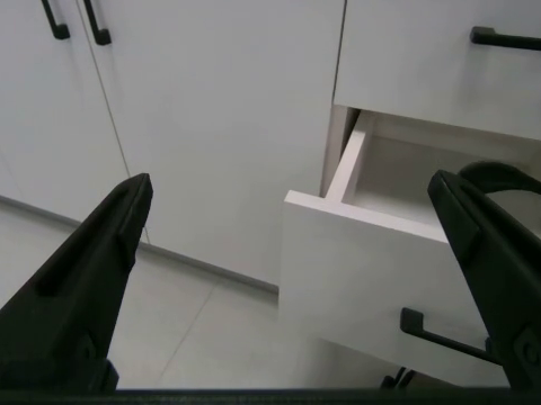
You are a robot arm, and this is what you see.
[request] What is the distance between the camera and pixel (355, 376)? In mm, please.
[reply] 744 millimetres
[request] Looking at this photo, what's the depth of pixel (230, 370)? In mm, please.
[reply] 748 millimetres
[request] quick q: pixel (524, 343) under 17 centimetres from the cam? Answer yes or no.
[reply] yes
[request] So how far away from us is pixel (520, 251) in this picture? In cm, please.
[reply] 9.2 centimetres
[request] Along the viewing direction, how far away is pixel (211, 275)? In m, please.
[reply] 0.893 metres
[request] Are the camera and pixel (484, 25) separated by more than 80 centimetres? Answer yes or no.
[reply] no
